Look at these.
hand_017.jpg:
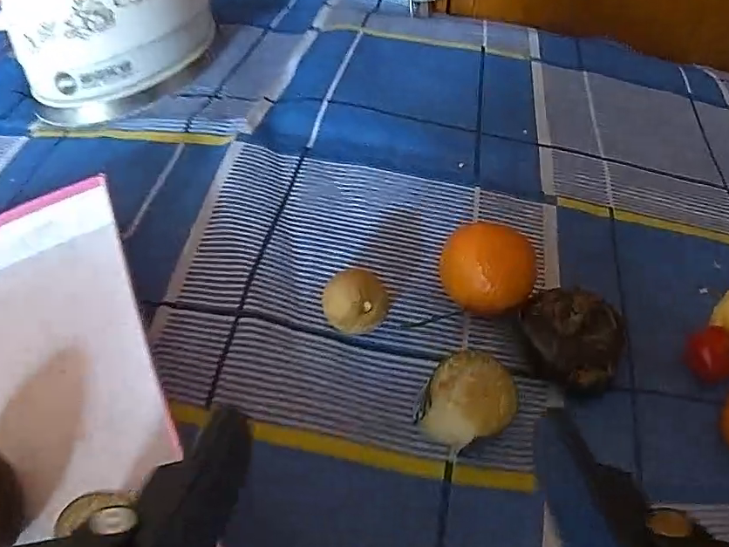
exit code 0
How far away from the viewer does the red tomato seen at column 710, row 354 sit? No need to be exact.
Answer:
21 centimeters from the camera.
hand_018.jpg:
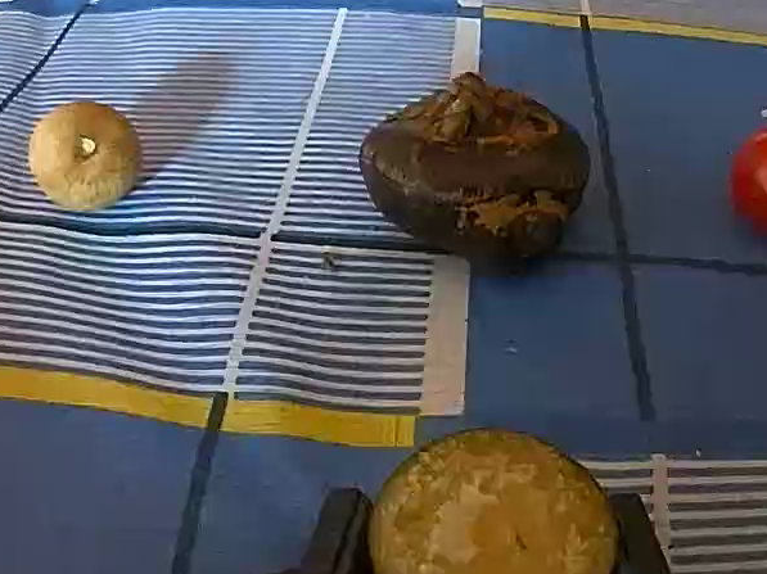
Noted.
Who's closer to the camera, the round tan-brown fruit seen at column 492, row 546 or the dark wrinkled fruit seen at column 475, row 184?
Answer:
The closer one is the round tan-brown fruit.
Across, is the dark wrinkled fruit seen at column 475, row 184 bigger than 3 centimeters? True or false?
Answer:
True
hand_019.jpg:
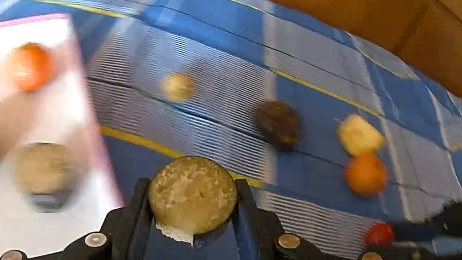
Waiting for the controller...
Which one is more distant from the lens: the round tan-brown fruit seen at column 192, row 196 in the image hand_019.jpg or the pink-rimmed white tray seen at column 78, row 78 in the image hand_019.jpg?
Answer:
Farther: the pink-rimmed white tray
